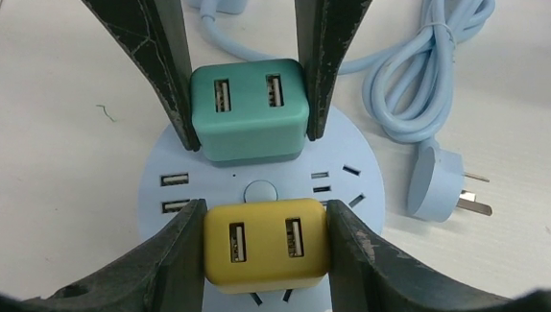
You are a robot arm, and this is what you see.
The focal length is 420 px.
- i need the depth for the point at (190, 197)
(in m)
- 0.177 meters
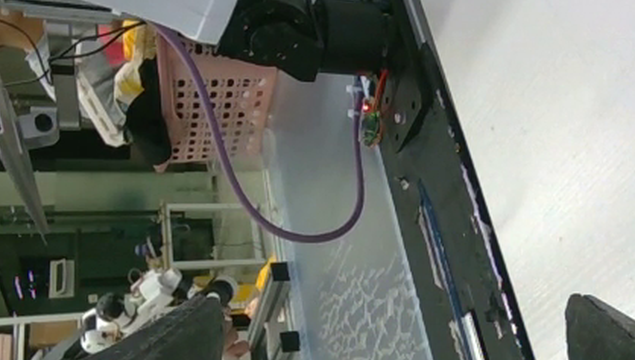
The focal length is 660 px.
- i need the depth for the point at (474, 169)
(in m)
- 0.435 meters
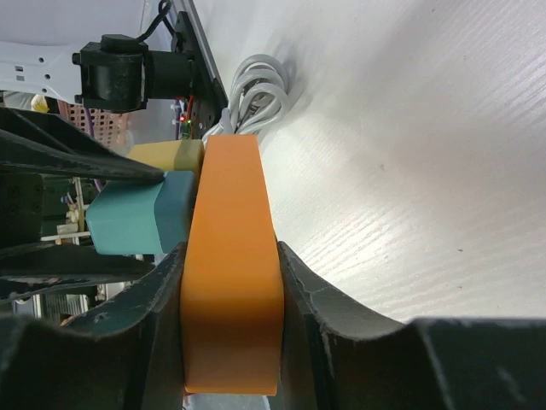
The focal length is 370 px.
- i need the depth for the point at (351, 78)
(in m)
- 0.264 meters
